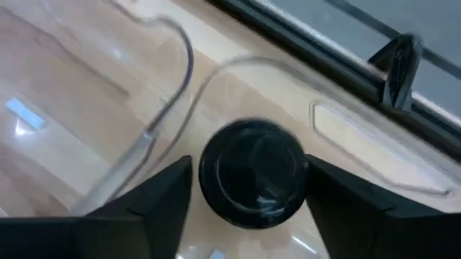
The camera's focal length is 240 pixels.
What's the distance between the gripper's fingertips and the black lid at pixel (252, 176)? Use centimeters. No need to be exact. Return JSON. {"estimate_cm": 2}
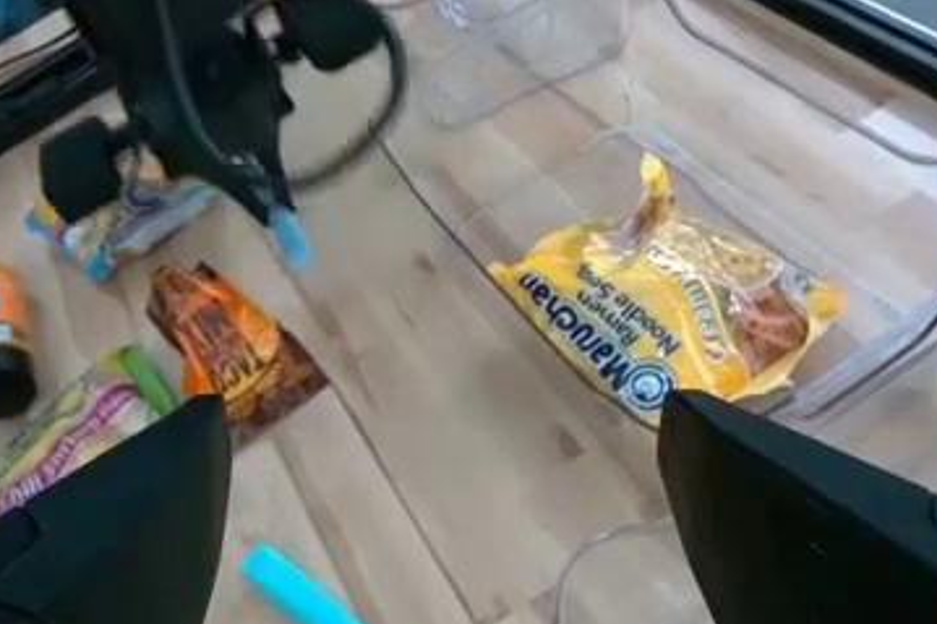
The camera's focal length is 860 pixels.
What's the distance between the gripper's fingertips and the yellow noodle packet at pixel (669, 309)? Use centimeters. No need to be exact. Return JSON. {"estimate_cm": 29}
